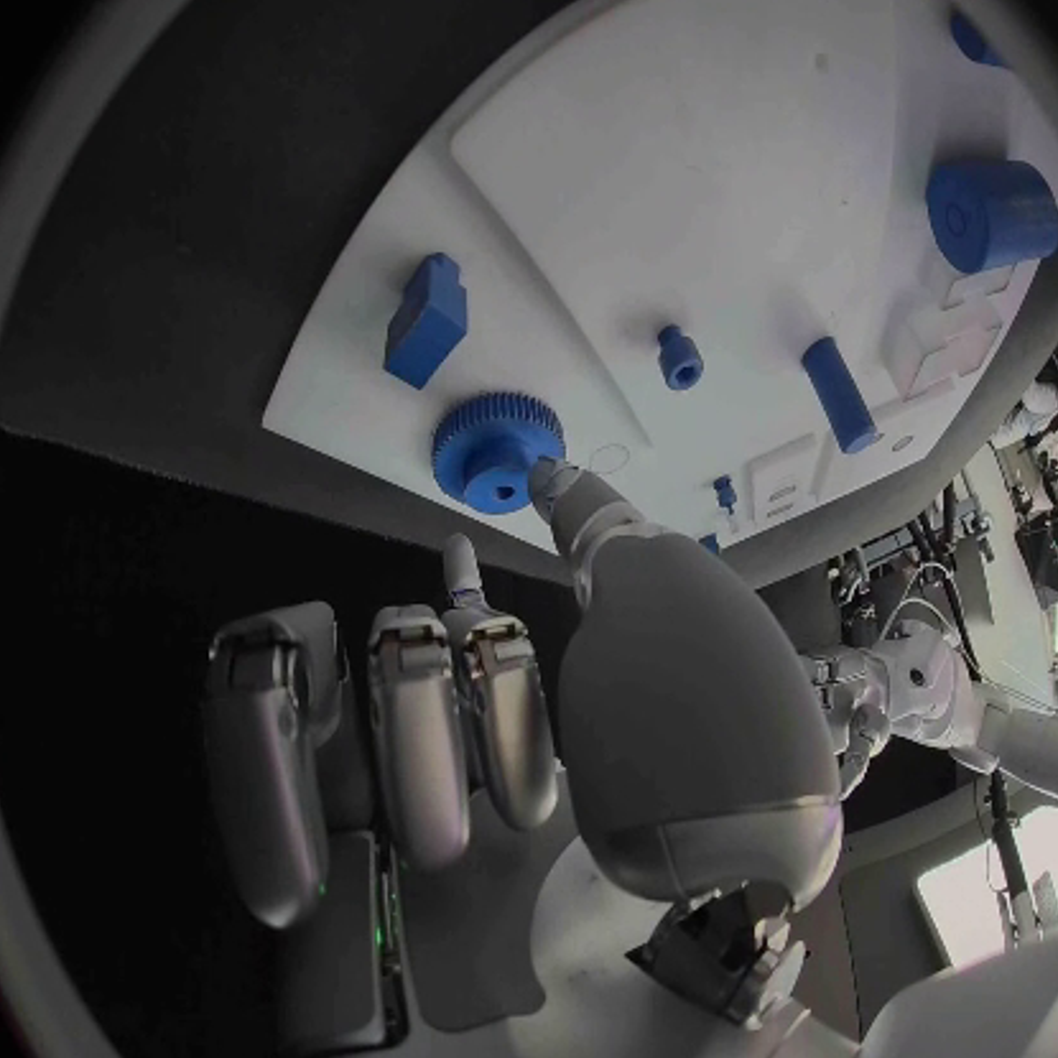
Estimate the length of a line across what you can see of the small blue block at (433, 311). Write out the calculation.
Real size ≈ 3.0 cm
Edge pixels: (405, 384), (453, 263)
Apparent size = √((453 − 405)² + (384 − 263)²) = 130 px
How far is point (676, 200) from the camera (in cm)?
6.1
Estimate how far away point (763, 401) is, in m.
0.136
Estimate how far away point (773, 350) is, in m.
0.108
